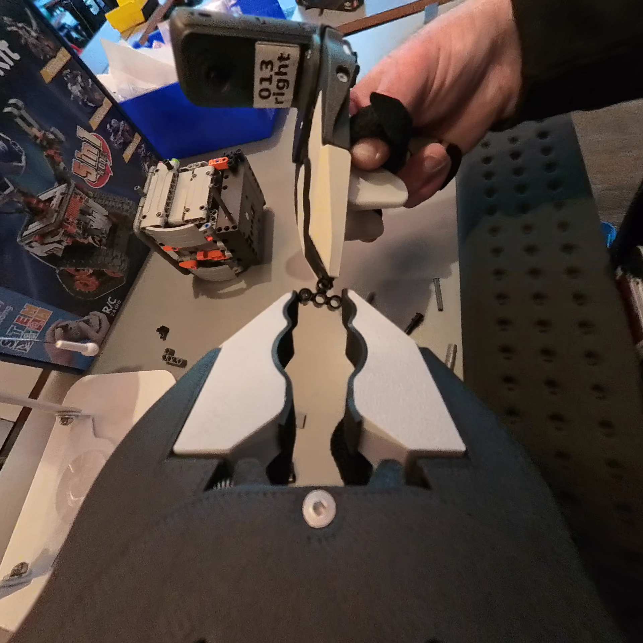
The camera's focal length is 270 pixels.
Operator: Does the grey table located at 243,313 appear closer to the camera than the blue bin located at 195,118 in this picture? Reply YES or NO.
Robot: YES
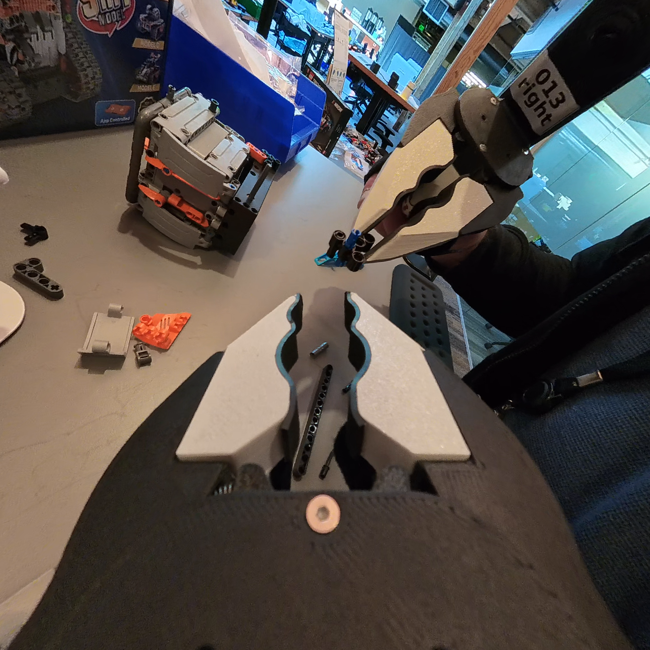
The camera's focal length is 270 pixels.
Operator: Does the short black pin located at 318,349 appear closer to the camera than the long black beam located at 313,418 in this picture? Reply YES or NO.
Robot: NO
